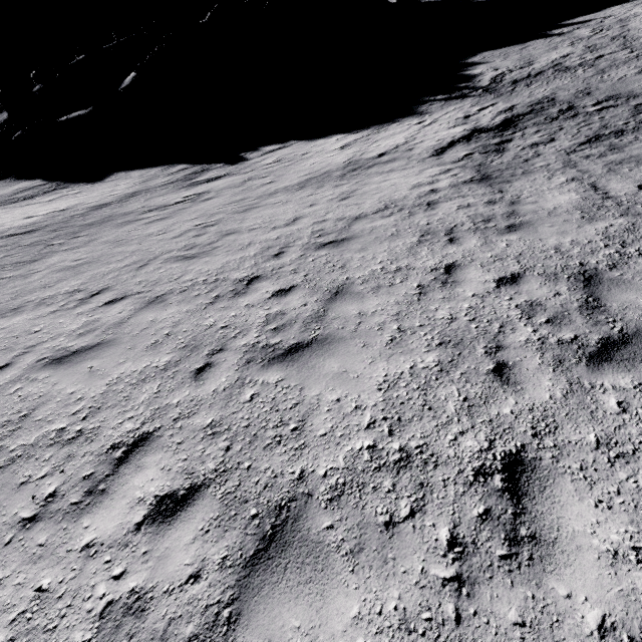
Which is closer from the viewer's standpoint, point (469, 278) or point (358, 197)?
point (469, 278)

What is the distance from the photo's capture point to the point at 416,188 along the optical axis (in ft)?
36.1

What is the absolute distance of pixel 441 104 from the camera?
20844 millimetres

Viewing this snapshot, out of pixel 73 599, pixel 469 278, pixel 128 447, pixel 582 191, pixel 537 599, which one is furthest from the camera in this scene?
pixel 582 191

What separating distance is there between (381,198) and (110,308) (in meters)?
8.52

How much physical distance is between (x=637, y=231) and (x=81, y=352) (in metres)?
10.7

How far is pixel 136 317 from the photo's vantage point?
6.60m

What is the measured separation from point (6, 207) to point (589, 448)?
34.8m

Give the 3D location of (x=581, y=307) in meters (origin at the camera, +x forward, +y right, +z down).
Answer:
(4.70, 3.81, -0.20)

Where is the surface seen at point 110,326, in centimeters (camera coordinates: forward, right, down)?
(646, -423, 11)

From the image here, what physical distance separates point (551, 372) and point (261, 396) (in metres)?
3.57

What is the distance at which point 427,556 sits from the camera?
8.31 feet

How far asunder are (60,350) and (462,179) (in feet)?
39.6

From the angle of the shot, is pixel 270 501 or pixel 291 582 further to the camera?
pixel 270 501

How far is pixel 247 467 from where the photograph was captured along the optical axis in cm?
342

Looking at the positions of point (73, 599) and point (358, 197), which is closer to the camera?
point (73, 599)

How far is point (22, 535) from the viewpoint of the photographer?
3.20m

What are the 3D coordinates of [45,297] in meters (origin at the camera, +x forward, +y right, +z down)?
(8.35, -7.16, -0.61)

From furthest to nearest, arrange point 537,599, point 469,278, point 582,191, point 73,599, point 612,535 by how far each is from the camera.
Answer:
1. point 582,191
2. point 469,278
3. point 73,599
4. point 612,535
5. point 537,599

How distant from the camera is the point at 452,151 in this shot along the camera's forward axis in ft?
45.3

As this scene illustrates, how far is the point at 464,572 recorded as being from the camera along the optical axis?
2.41 metres

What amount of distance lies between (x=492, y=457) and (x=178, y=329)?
5.30m

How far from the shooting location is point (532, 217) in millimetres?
7535
